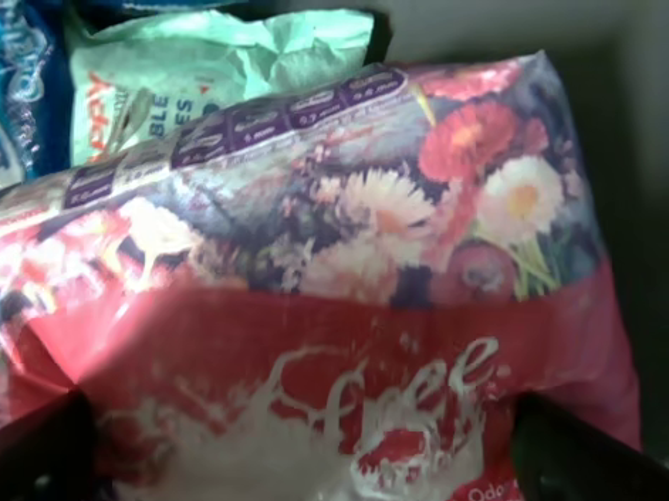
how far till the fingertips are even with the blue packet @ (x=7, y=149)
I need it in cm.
About 5.7cm.
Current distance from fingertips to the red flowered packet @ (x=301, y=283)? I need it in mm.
The red flowered packet @ (x=301, y=283) is 43mm away.
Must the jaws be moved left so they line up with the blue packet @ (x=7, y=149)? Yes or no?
Yes
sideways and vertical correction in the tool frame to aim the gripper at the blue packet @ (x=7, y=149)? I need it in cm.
You'd move 8.0cm left and 4.3cm up.
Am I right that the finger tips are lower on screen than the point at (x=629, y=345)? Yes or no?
Yes.
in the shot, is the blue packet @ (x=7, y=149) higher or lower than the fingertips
The blue packet @ (x=7, y=149) is higher in the shot.
